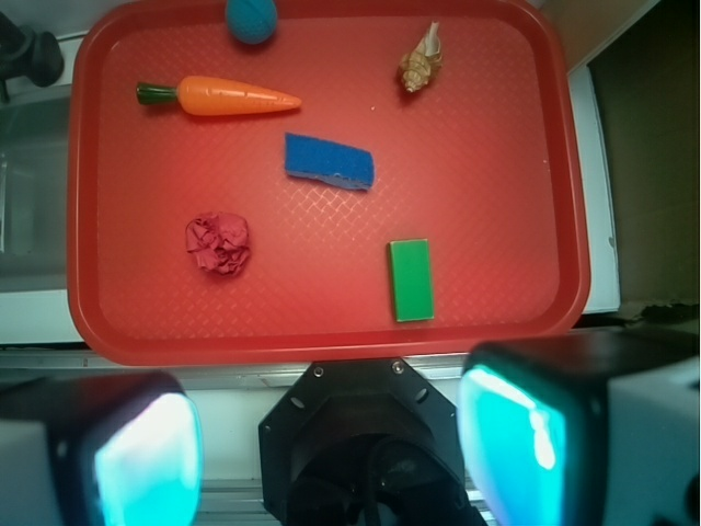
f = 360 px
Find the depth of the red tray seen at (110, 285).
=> 272 mm
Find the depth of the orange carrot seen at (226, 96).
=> 267 mm
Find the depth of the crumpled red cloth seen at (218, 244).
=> 258 mm
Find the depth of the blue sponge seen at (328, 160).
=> 269 mm
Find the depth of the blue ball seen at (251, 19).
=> 258 mm
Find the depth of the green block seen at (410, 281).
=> 260 mm
